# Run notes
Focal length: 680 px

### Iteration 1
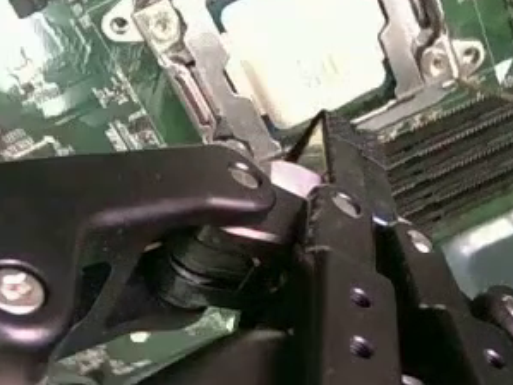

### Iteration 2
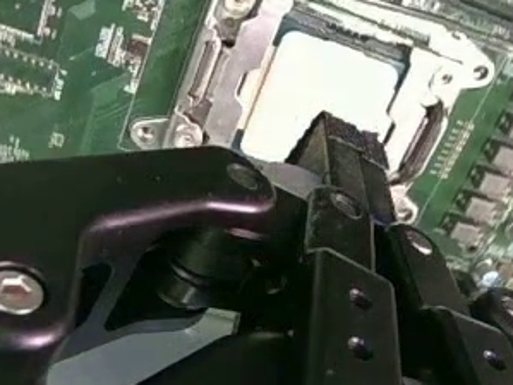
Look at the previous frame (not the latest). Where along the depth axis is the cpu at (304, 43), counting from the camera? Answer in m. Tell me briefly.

Looks like 0.204 metres.

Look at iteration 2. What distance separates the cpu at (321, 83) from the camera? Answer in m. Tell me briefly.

Approximately 0.209 metres.

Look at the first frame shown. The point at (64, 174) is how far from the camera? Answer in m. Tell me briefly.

Maybe 0.095 metres.

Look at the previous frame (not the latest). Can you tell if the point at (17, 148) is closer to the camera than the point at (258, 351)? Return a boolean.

false

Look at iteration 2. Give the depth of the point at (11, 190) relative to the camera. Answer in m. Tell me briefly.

About 0.087 metres from the camera.

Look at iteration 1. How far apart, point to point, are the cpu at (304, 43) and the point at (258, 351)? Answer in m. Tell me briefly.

Around 0.134 metres.

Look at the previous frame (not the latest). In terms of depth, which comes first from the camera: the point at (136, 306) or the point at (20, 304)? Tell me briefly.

Looks like the point at (20, 304).

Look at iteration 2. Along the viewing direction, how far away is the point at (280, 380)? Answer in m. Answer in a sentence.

That's 0.084 metres.

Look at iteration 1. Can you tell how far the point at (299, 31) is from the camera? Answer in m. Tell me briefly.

0.202 metres or so.

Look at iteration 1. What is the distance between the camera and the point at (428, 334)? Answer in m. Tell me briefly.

About 0.103 metres.

